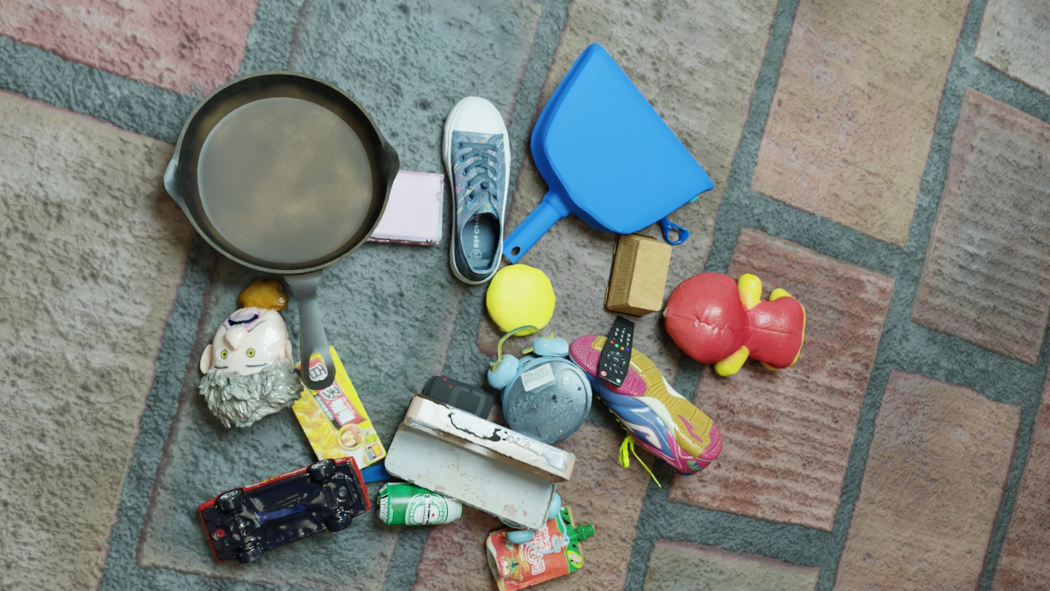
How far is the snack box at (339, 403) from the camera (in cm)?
92.0
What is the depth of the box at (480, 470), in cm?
92.3
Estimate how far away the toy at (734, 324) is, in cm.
104.7
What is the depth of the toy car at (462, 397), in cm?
96.2
